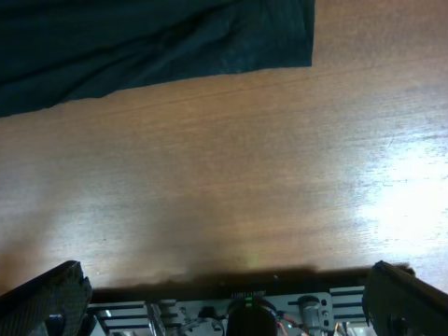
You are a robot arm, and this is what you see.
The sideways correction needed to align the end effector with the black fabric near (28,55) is 8.1 inches to the left.
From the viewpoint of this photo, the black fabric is 12.2 inches away.
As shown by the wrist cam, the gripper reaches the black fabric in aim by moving up.
